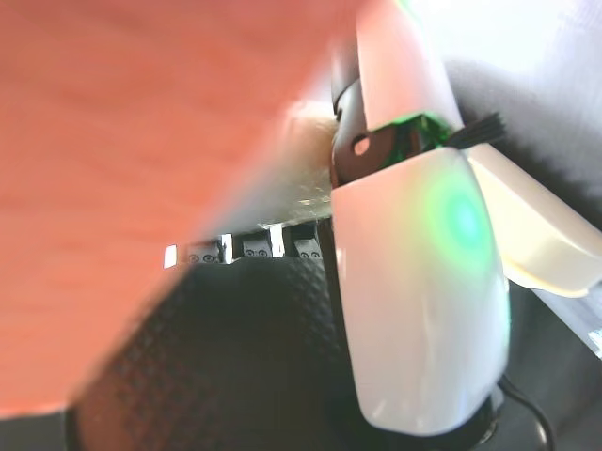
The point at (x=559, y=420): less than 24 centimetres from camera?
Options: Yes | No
No
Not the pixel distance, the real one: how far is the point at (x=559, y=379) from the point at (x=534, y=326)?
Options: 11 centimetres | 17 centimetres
11 centimetres
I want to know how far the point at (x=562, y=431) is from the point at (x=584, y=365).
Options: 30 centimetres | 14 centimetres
14 centimetres
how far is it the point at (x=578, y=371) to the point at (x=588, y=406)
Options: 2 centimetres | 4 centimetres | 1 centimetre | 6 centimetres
6 centimetres
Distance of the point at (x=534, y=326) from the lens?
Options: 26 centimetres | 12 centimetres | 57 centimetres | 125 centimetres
57 centimetres
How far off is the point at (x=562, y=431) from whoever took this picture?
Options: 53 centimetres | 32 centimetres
53 centimetres
